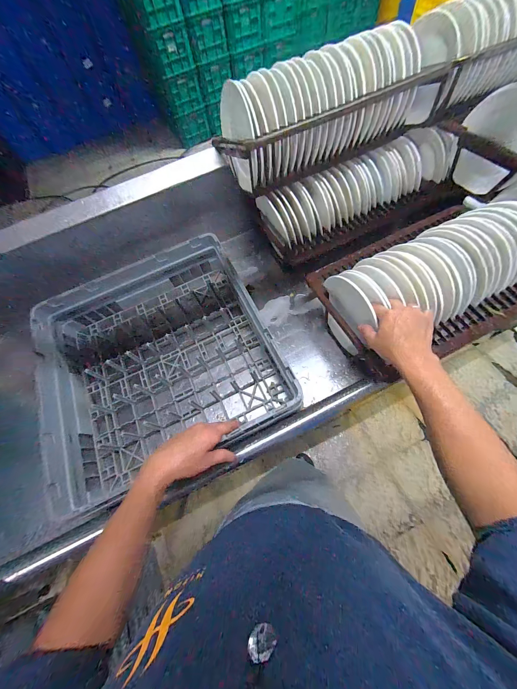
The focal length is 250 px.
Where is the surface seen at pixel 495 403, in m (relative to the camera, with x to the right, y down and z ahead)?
(1.372, 0.345, 1.427)

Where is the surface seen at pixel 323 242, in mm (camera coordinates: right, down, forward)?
(183, -286, 693)

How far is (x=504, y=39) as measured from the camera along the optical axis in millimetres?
579

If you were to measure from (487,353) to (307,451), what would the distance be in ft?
4.307

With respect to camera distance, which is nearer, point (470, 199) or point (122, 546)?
point (122, 546)

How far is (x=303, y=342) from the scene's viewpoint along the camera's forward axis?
0.666 meters

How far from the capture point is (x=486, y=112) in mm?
590

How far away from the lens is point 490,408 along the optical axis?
1415 millimetres

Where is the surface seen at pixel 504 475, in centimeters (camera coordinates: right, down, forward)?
(137.3, 72.8, 137.1)

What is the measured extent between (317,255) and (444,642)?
2.362 feet

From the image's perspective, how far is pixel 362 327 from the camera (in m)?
0.492

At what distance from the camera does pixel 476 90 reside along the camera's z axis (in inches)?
26.04

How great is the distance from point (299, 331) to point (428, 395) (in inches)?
14.37

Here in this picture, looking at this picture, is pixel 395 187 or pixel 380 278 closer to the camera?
pixel 380 278

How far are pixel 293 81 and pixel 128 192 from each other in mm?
485

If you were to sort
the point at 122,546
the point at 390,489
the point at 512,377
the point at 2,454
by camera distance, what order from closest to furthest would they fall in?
the point at 122,546
the point at 2,454
the point at 390,489
the point at 512,377

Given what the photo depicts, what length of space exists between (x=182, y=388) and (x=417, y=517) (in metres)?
1.394

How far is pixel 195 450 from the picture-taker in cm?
40.0

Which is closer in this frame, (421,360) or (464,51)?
(421,360)

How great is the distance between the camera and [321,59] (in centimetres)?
52.4

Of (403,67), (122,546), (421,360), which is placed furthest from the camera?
(403,67)

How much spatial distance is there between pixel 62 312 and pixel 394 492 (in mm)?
1629

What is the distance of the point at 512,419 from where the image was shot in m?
1.397
